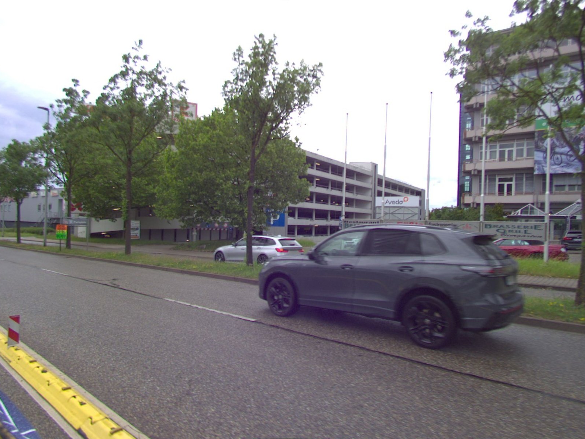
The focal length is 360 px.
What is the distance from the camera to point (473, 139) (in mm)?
48068

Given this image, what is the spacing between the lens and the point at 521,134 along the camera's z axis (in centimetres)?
4588

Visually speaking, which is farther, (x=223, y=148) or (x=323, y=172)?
(x=323, y=172)

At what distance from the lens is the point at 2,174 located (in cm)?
3029

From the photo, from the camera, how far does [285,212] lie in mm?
33839

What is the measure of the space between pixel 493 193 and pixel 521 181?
130 inches

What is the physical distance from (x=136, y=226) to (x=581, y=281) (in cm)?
3770

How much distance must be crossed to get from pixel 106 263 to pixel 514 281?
1767 centimetres

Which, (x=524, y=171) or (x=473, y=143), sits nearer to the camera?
(x=524, y=171)

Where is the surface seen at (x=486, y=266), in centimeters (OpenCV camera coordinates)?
(239, 56, 453)

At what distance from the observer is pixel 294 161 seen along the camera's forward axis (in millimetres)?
28166

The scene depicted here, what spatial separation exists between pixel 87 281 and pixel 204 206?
21.1 m

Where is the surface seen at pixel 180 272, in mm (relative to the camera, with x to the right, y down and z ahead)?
(-4117, 1902, 13372)

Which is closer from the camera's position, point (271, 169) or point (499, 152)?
point (271, 169)

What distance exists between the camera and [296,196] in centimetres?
3244

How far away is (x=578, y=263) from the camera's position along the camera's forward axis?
12.9 feet

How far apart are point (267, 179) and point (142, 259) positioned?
12024mm

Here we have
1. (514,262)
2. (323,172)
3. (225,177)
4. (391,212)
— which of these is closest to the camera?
(514,262)

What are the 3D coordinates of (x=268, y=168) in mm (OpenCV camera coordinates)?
(-1756, -3648, 26859)

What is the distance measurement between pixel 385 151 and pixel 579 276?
1507cm

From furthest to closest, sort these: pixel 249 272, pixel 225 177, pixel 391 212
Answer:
1. pixel 391 212
2. pixel 225 177
3. pixel 249 272

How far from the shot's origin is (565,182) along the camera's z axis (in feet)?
143

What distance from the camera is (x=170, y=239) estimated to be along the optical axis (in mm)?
49110
